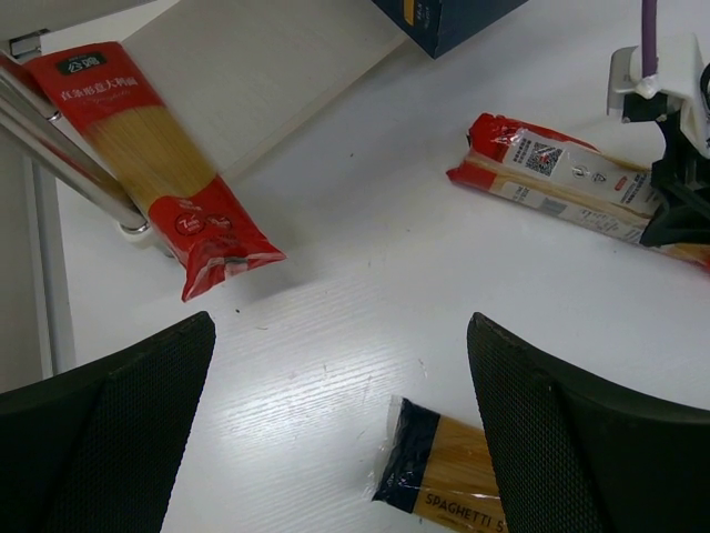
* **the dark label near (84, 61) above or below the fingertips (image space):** above
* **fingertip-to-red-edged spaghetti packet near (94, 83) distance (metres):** 0.349
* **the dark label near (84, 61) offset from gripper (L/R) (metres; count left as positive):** +0.231
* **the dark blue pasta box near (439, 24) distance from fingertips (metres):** 0.317
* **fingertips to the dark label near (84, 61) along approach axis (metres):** 0.294
